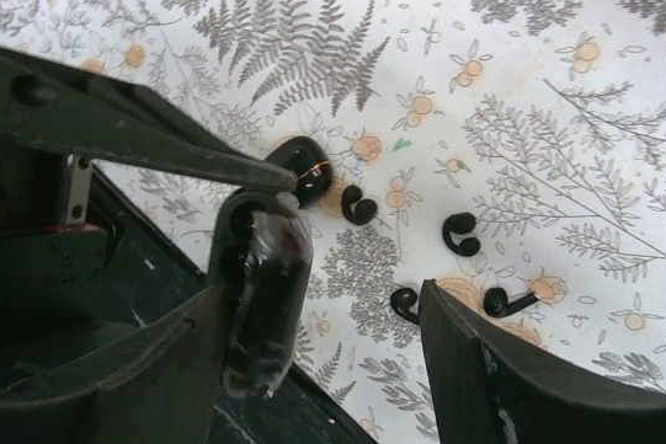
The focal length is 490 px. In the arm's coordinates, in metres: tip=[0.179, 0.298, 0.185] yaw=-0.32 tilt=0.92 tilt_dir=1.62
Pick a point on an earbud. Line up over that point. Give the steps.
Earbud: at (361, 213)
Where the gripper would land: (444, 255)
Error right in the picture ≈ -0.051 m
Error up in the picture ≈ 0.026 m
Picture right, in the arm's axes = (cos(yaw), sin(yaw)) = (cos(-0.32), sin(-0.32)) = (0.949, -0.315)
Picture up, in the arm's axes = (-sin(yaw), cos(yaw)) = (0.315, 0.949)
Move = error right · picture right + error up · picture up = -0.051 · (0.949, -0.315) + 0.026 · (0.315, 0.949) = (-0.040, 0.041) m
Target = tip + move = (0.179, 0.298) + (-0.040, 0.041) = (0.139, 0.339) m
Distance to move = √((-0.040)² + 0.041²) = 0.057 m
Lined up already (within 0.02 m)? 0.057 ≥ 0.02, so no
